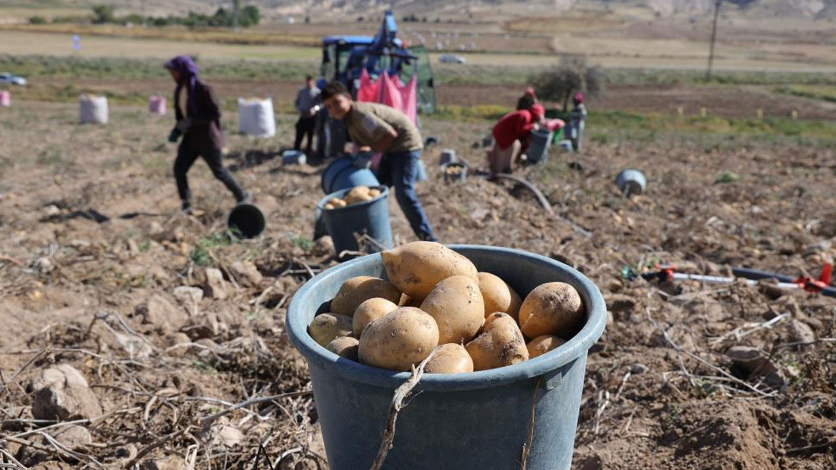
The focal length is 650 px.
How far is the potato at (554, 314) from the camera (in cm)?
188.0
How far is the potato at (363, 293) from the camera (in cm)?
205.5
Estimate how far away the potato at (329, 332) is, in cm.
190.1
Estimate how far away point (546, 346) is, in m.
1.81
